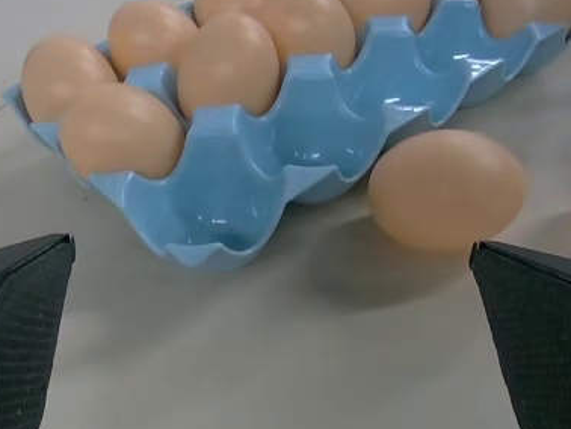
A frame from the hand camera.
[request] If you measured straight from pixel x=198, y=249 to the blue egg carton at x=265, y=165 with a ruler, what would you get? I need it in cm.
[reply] 5 cm.
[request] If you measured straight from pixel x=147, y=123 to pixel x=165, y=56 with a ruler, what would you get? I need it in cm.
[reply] 5 cm.
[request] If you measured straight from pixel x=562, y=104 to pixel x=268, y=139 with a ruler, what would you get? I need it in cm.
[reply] 14 cm.
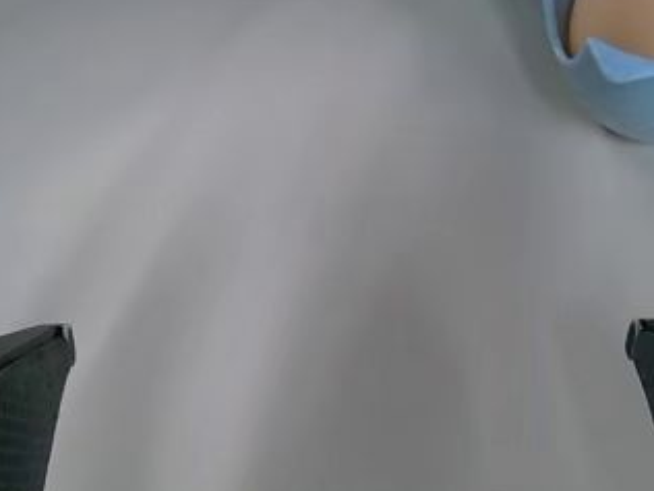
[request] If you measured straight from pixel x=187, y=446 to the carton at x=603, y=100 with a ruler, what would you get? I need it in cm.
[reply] 10 cm.
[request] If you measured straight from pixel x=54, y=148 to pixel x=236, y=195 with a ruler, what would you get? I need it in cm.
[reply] 5 cm.
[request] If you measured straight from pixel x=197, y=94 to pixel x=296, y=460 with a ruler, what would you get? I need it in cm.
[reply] 10 cm.
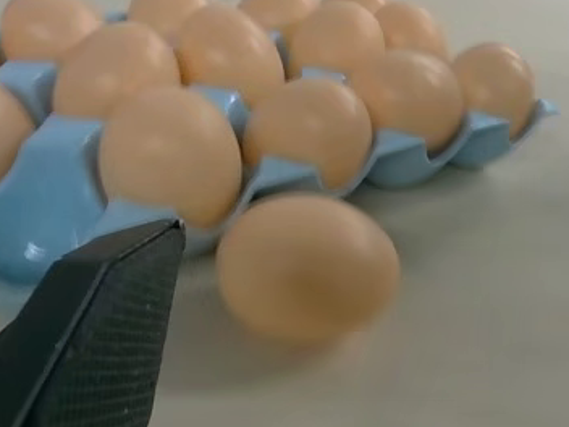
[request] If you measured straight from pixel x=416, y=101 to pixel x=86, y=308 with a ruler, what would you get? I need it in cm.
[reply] 17 cm.
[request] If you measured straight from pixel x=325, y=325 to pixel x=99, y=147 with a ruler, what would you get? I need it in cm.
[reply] 8 cm.
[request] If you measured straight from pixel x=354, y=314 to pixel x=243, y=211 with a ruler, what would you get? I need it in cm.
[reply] 5 cm.
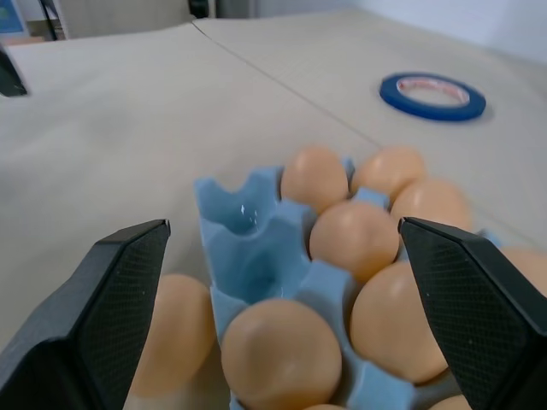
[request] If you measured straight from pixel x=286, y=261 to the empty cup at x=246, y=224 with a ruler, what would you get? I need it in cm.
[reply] 4 cm.
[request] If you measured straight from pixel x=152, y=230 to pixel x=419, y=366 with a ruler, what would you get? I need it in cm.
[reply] 10 cm.
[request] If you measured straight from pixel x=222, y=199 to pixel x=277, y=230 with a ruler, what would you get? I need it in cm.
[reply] 4 cm.
